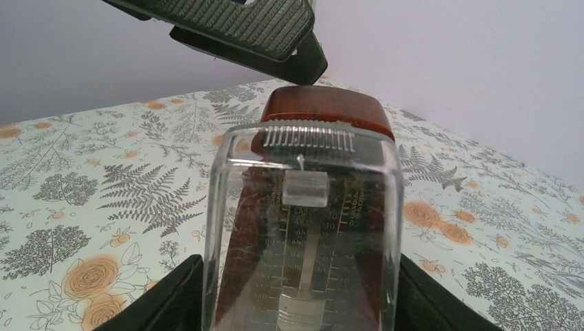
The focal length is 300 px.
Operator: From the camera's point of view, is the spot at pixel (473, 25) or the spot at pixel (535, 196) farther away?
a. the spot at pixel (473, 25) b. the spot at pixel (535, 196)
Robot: a
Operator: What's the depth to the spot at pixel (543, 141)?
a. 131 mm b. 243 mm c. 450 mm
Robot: c
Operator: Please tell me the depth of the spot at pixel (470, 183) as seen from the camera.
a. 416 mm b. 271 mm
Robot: a
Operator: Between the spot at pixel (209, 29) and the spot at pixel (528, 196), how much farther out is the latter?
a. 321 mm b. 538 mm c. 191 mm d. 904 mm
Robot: a
